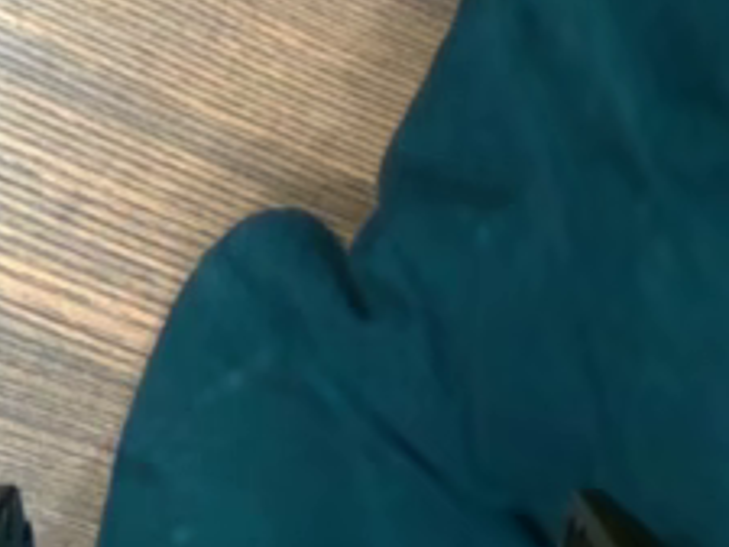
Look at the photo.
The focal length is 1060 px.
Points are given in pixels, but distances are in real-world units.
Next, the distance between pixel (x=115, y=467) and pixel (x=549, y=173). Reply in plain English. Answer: Between pixel (x=115, y=467) and pixel (x=549, y=173), the distance is 11.8 centimeters.
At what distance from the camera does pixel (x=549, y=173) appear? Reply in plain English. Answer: In camera coordinates, pixel (x=549, y=173) has a depth of 24.4 centimeters.
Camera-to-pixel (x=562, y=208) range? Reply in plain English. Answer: From where the picture was taken, pixel (x=562, y=208) is about 24.7 centimeters away.
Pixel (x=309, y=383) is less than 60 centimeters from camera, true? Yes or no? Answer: yes
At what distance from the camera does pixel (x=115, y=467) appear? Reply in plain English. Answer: The camera is separated from pixel (x=115, y=467) by 23.3 centimeters.
